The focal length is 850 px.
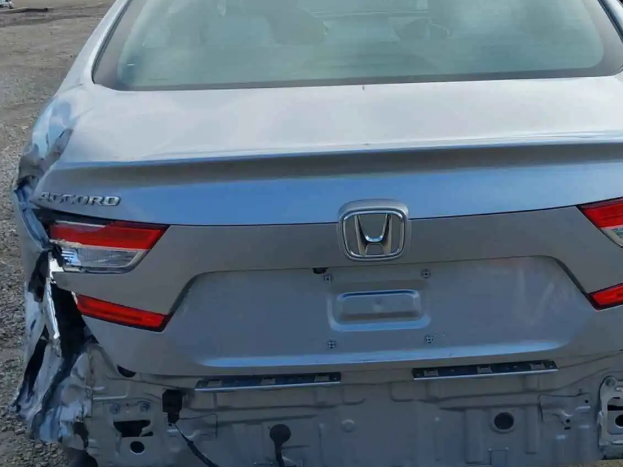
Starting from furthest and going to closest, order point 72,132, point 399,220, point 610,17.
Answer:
point 610,17, point 72,132, point 399,220

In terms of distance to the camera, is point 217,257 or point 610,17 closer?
point 217,257

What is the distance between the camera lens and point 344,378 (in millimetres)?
2014

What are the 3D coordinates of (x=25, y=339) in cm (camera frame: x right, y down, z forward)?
(-81, 30, 248)

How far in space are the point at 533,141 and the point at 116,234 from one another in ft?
3.18

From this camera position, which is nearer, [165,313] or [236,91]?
[165,313]

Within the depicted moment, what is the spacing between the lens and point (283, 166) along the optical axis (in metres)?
1.91

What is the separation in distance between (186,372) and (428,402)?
0.59 metres

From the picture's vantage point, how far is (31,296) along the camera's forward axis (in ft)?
8.02

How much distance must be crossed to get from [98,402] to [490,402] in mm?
965

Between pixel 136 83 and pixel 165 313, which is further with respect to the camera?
pixel 136 83

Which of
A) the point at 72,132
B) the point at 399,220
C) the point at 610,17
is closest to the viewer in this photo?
the point at 399,220

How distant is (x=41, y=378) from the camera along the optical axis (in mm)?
2328

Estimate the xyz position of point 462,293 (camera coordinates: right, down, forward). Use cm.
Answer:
(35, 14, 194)

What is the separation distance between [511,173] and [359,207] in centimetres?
36

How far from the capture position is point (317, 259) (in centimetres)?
188

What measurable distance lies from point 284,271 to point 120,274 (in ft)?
1.23

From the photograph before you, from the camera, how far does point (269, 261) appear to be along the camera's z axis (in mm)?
1903

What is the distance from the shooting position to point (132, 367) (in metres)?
2.05

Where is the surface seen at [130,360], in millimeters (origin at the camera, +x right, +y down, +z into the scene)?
(-425, 299, 2040)

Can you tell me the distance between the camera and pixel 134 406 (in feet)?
6.94

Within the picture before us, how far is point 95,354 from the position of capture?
2110 millimetres

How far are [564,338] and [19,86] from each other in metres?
10.6
